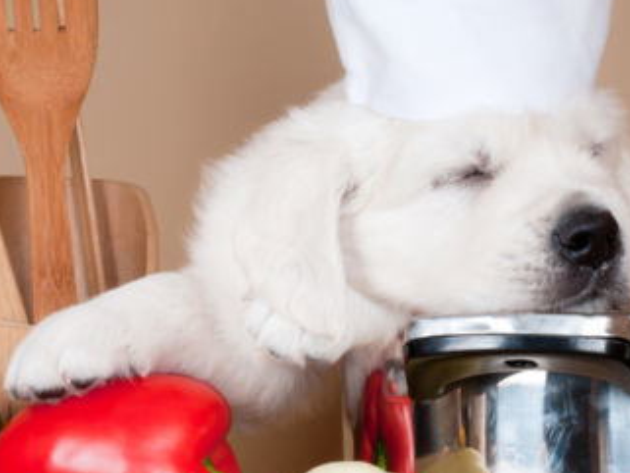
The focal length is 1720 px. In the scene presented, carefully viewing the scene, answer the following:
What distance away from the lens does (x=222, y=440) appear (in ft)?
7.87

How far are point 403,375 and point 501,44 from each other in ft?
1.52

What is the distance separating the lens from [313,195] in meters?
2.18

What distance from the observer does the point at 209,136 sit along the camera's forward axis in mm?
3483

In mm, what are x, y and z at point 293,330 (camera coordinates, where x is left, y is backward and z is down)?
(27, -2167, 118)

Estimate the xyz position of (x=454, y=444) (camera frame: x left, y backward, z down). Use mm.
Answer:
(-162, -2000, 242)

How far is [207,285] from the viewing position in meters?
2.37

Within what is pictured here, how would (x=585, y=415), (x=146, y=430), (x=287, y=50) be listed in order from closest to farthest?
(x=585, y=415), (x=146, y=430), (x=287, y=50)

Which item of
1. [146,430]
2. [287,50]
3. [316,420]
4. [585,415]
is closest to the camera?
[585,415]

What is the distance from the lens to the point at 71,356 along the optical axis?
2.31 m

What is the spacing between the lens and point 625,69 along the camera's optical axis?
3.40 metres

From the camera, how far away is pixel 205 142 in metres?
3.48

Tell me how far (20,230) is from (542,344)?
1258 mm

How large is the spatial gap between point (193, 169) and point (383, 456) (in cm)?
144

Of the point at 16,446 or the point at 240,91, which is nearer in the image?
the point at 16,446

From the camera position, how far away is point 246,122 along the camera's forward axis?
348 cm

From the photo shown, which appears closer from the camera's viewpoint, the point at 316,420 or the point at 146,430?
the point at 146,430

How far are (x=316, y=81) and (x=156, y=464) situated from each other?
137 centimetres

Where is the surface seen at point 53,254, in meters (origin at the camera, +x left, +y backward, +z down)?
(0.40, -2.66, 0.03)

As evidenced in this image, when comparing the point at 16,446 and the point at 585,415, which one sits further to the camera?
the point at 16,446

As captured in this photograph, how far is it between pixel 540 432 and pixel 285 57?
1.69 meters

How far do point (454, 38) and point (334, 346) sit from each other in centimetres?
43

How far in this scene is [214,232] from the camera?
2360 millimetres
